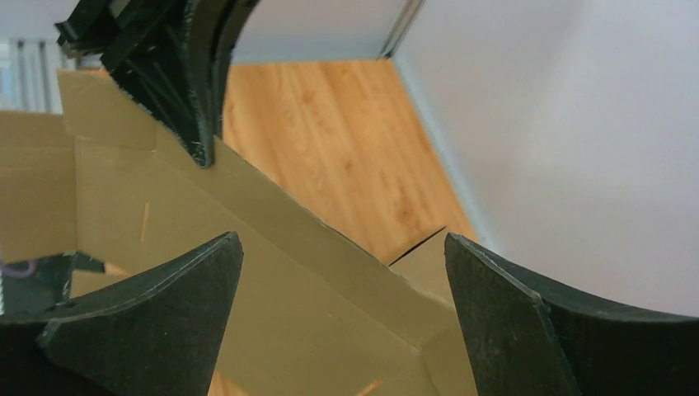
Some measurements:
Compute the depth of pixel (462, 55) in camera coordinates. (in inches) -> 31 inches.
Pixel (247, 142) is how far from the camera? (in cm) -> 71 centimeters.
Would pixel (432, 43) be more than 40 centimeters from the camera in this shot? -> Yes.
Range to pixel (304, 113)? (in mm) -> 787 millimeters.
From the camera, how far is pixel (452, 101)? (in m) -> 0.83 meters.
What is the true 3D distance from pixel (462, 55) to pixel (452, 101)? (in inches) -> 4 inches.
